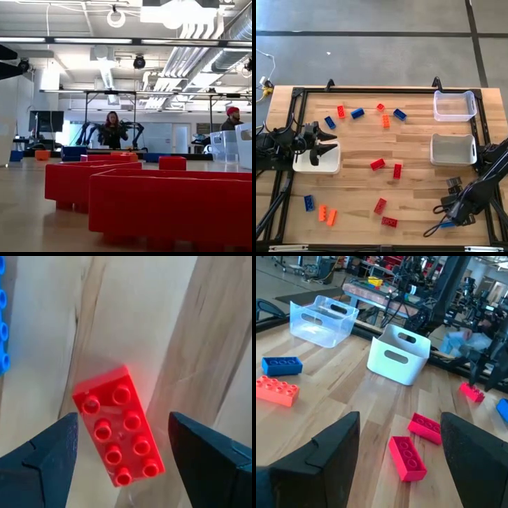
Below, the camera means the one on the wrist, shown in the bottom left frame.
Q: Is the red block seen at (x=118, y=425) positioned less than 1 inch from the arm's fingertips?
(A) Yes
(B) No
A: A
